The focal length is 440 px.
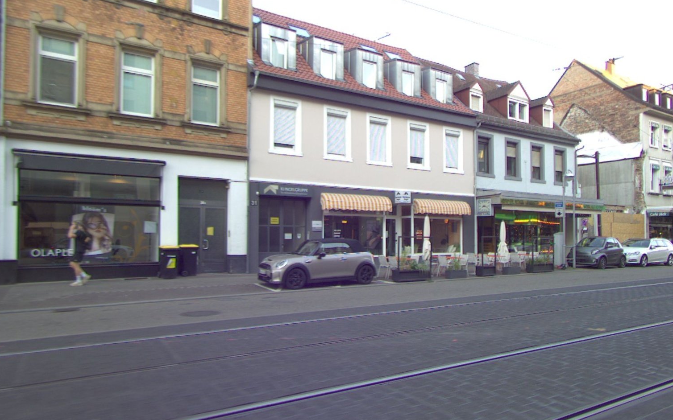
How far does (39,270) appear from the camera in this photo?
515 inches

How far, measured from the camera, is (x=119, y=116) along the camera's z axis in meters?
14.4

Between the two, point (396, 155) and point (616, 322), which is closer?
point (616, 322)

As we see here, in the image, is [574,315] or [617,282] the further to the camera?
[617,282]

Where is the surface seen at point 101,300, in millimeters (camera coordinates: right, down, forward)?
(-5404, 2008, 9996)

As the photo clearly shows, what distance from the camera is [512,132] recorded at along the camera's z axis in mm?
25049

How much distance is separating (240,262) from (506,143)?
16688 mm

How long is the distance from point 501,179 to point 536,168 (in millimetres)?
3546

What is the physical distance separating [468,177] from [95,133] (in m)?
17.1

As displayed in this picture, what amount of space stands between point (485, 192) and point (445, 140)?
3.23 metres

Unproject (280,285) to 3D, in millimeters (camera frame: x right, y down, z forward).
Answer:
(-1608, 2107, 12637)

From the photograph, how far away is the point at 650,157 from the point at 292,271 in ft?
107

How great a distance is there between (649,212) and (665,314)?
102 ft

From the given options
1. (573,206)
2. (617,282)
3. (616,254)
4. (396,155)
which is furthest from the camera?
(573,206)

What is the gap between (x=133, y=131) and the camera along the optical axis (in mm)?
14605

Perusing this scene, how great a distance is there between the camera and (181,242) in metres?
15.0

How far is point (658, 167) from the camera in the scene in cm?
3393

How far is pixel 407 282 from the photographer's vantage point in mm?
13361

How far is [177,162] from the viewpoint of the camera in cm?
1529

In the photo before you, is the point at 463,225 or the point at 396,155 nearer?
the point at 396,155

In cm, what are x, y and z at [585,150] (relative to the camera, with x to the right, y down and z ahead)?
(1998, -462, 3560)

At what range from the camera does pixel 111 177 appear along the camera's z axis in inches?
585

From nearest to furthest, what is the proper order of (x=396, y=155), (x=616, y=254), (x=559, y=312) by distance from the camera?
(x=559, y=312) → (x=396, y=155) → (x=616, y=254)
